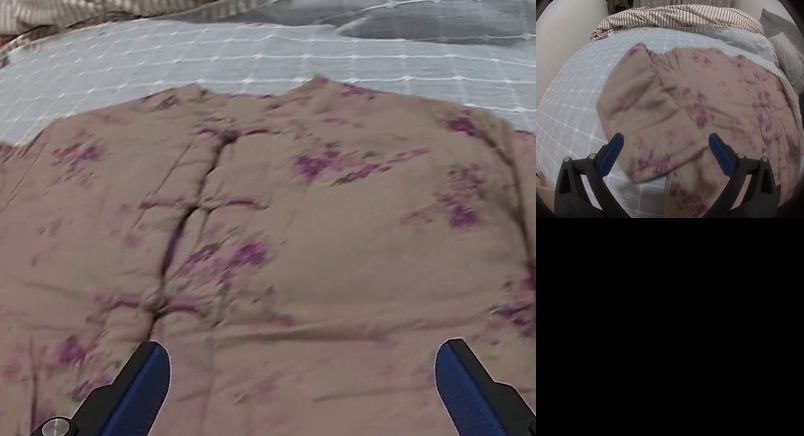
lens-to-point at (31, 27) distance:
90 centimeters
the point at (20, 412) camera range:
22 centimeters
the bedspread near (465, 40) distance to camera:
54 centimeters
the floral jacket near (302, 274) depth value:
27 centimeters
the floral jacket near (302, 274) / the bedspread near (465, 40) distance:
51 centimeters
lens-to-point at (308, 169) distance:
36 centimeters
depth excess of the point at (195, 117) over the point at (313, 400):
23 centimeters
